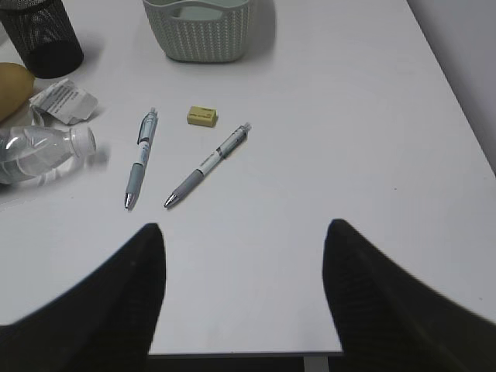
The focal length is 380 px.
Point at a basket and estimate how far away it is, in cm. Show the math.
Location: (194, 30)
Edge pixels: (153, 31), (249, 31)
Apparent span = 249 - 153 = 96 px
Physical span: about 12.8 cm
Depth = focal length * physical span / apparent span = 380 * 12.8 / 96 = 50.7 cm
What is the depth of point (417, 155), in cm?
43.2
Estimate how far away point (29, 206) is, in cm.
39.6
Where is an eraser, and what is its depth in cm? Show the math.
Location: (204, 116)
Edge pixels: (188, 114), (216, 118)
Apparent span = sqrt((216 - 188)^2 + (118 - 114)^2) = 28 px
Physical span: about 3.5 cm
Depth = focal length * physical span / apparent span = 380 * 3.5 / 28 = 47.5 cm
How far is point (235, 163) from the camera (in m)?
0.429
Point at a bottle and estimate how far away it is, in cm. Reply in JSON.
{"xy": [33, 150], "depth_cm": 38.9}
